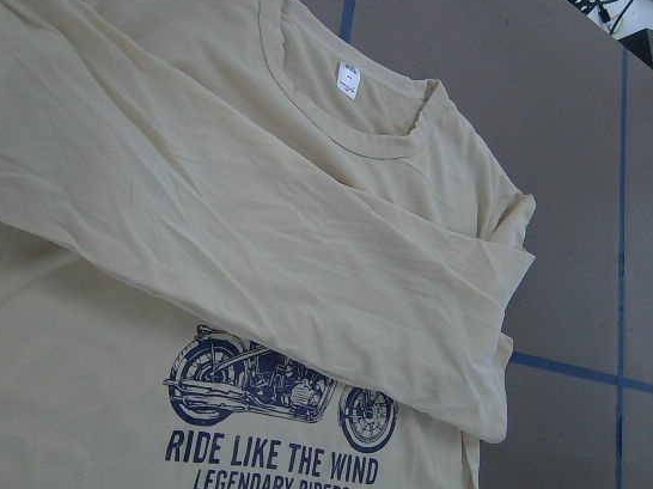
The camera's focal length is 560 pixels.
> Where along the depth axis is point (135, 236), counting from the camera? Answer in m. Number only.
0.305
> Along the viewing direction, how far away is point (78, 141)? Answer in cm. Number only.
29.9
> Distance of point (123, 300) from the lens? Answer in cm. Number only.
30.3
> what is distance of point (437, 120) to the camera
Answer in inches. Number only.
18.5
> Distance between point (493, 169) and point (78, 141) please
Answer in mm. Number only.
350
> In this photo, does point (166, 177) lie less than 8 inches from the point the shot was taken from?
Nope
